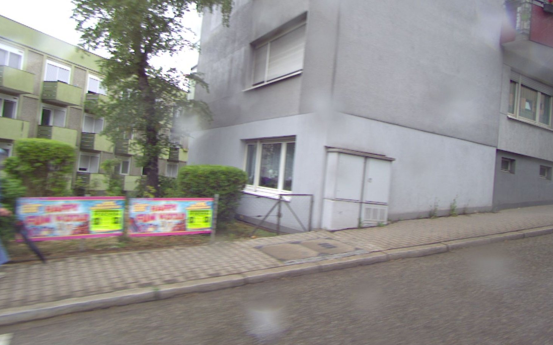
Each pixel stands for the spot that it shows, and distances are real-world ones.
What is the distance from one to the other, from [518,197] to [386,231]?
6763mm

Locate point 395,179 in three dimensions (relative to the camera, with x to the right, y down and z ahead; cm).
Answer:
(272, 15, 871)

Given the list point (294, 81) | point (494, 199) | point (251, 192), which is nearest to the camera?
point (294, 81)

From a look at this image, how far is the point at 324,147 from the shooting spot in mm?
7657

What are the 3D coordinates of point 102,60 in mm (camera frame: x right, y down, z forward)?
(-4641, -2875, 9727)

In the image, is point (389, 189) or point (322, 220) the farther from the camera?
point (389, 189)

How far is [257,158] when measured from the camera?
1037 centimetres

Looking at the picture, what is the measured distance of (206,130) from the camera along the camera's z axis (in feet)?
43.6

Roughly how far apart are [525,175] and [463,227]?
5345mm

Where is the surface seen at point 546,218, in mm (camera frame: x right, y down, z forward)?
(6589, 1083, 9450)

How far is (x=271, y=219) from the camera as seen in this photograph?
9.07 metres

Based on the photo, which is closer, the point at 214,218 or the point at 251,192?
the point at 214,218

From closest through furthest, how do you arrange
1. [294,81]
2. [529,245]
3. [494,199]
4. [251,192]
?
1. [529,245]
2. [294,81]
3. [251,192]
4. [494,199]

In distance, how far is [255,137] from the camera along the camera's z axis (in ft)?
34.1

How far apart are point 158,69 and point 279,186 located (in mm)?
6727

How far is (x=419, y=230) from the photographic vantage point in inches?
298

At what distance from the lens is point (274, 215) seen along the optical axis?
8942 millimetres

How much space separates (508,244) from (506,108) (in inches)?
236

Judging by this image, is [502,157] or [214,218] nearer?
[214,218]

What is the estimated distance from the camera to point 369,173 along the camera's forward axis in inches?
313

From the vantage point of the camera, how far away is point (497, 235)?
7.82 m

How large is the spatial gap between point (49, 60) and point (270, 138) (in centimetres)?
2106

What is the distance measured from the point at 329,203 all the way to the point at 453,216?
379 cm
